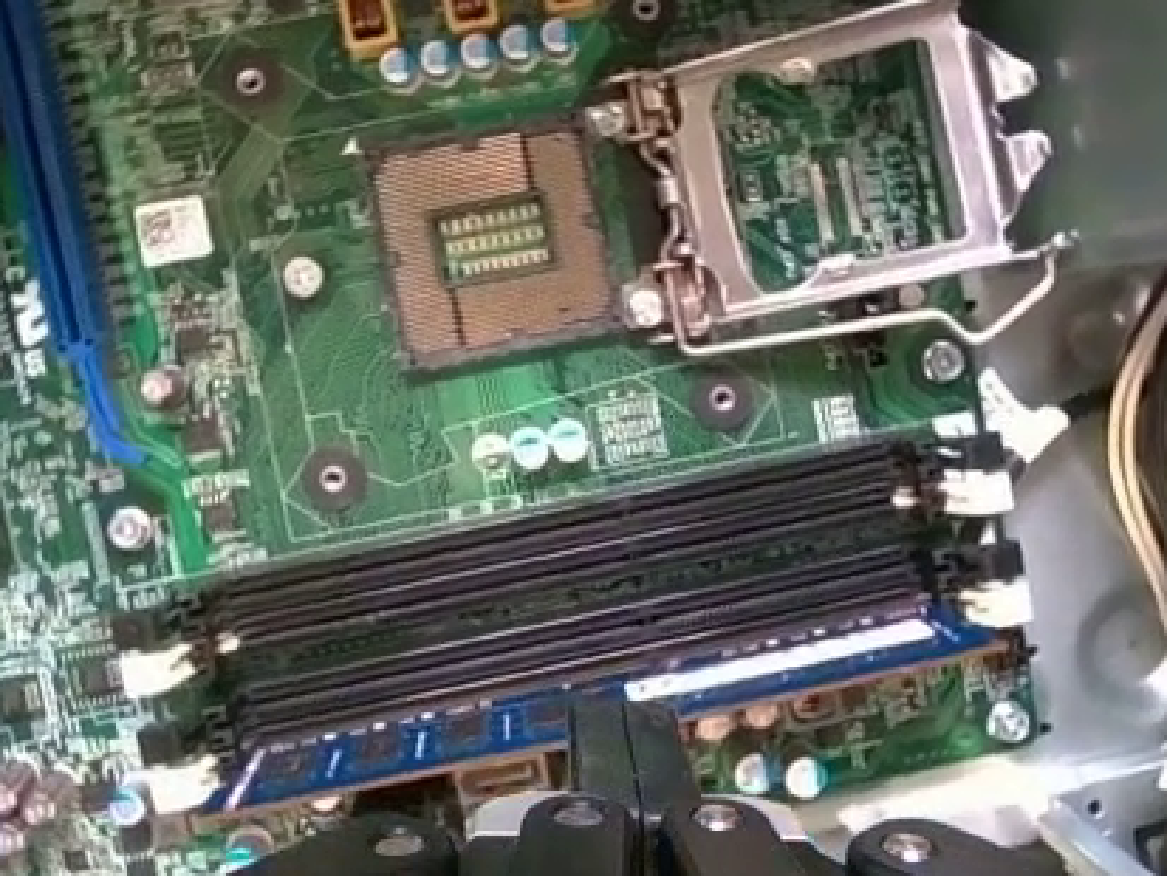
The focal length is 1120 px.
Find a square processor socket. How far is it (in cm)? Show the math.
Position in the image: (484, 238)
Endpoints: (475, 138), (512, 353)
Size in pixels = √((512 - 475)² + (353 - 138)²) = 218 px
True size ≈ 4.1 cm
Distance from the camera = focal length · true size / size in pixels = 1120 · 4.1 / 218 = 21.1 cm
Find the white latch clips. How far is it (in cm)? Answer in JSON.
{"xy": [987, 597], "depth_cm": 20.1}
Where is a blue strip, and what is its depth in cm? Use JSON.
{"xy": [456, 753], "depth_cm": 18.9}
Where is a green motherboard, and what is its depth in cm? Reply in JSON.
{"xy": [292, 306], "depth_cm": 21.0}
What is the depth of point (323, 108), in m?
0.208
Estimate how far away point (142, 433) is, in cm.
21.0
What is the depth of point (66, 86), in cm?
20.6
